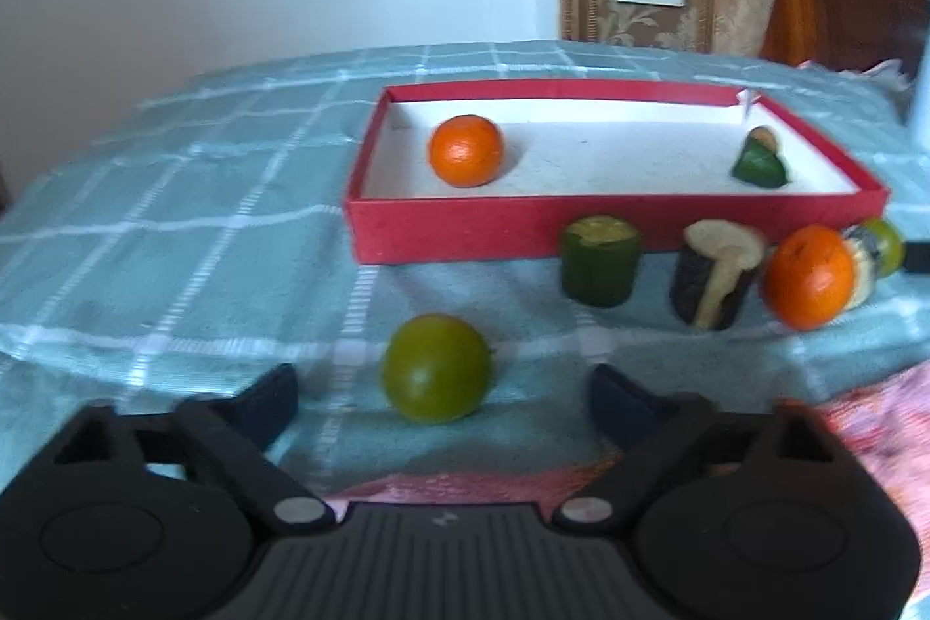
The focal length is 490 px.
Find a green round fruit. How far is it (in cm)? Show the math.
Position in the image: (435, 376)
Opposite edges: (381, 369), (493, 369)
Span in pixels = 493 − 381 = 112 px
Physical span ≈ 3.3 cm
Depth = focal length × physical span / span in pixels = 490 × 3.3 / 112 = 14.4 cm
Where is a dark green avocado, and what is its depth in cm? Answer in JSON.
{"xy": [758, 167], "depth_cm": 26.4}
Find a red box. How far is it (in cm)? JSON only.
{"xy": [490, 233], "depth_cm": 20.8}
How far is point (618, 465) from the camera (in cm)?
7.2
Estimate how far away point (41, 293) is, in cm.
21.4
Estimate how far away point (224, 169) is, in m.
0.333
